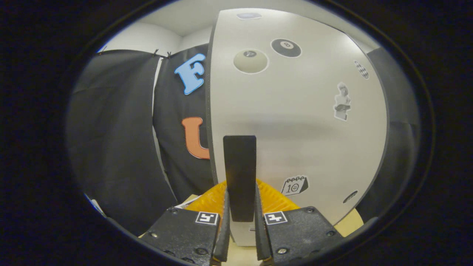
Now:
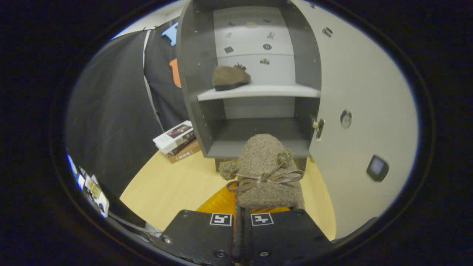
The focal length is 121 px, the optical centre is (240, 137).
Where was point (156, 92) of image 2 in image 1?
[166, 151]
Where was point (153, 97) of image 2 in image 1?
[162, 155]
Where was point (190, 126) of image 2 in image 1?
hidden
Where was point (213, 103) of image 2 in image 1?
hidden
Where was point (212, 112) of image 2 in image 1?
hidden
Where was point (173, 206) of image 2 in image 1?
out of view
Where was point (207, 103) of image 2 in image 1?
hidden
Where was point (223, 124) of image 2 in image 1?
hidden
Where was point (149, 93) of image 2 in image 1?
[158, 149]
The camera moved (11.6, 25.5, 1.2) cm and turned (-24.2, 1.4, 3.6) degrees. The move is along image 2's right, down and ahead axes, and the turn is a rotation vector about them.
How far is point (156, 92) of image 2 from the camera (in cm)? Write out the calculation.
In image 1: (166, 151)
Lens distortion: too large to triangulate
Depth by eye ≈ 74.7 cm
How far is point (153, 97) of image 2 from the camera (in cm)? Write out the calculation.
In image 1: (162, 155)
Lens distortion: too large to triangulate
Depth by eye ≈ 77.8 cm
